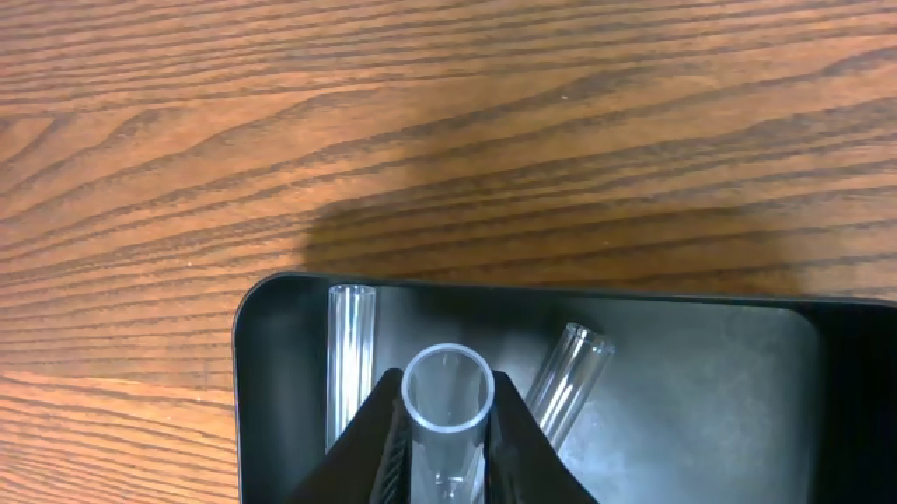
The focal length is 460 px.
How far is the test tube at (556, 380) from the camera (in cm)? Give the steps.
Real size ≈ 1.8 cm
Edges: (539, 370), (587, 397)
Apparent size = √((587 − 539)² + (397 − 370)²) = 55 px
Depth = focal length × real size / apparent size = 460 × 1.8 / 55 = 15.1 cm
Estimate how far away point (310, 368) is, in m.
0.171
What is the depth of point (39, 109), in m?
0.213
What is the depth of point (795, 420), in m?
0.142
